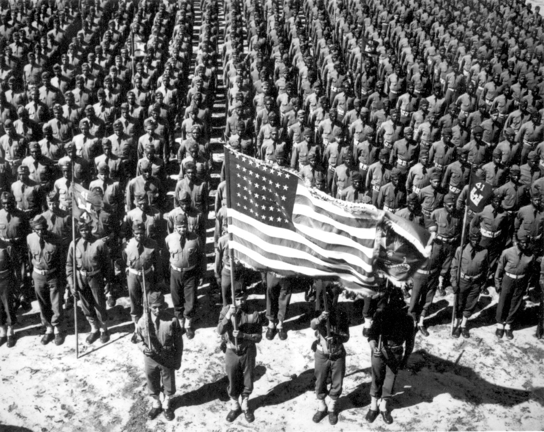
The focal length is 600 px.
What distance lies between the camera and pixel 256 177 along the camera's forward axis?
680 centimetres

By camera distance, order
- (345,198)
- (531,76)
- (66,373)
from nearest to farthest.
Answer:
(66,373) → (345,198) → (531,76)

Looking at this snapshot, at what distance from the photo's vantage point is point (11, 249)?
10430 mm

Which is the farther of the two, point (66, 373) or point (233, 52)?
point (233, 52)

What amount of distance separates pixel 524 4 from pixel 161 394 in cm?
2676

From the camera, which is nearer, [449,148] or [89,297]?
[89,297]

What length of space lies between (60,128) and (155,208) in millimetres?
4977

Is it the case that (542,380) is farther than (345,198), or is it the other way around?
(345,198)

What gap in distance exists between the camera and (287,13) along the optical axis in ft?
86.1

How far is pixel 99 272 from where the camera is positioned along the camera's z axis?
1019 centimetres

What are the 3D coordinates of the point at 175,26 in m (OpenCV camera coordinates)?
(-3.90, -7.69, 24.33)

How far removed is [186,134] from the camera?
49.2 feet

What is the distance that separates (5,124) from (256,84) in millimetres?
7623

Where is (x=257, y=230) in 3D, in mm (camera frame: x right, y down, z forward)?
(-166, 171, 6988)

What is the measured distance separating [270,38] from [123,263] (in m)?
14.4

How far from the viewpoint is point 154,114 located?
14.7 meters

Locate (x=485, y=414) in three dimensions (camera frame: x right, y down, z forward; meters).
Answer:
(3.23, 3.01, 9.08)

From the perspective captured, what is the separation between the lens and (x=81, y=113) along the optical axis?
15672 millimetres

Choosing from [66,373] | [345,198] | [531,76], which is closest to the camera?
[66,373]

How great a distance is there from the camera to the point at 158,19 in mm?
24203

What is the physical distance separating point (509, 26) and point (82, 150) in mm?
18698

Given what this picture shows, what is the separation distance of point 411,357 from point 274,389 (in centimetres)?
246

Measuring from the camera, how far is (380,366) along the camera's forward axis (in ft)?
28.6
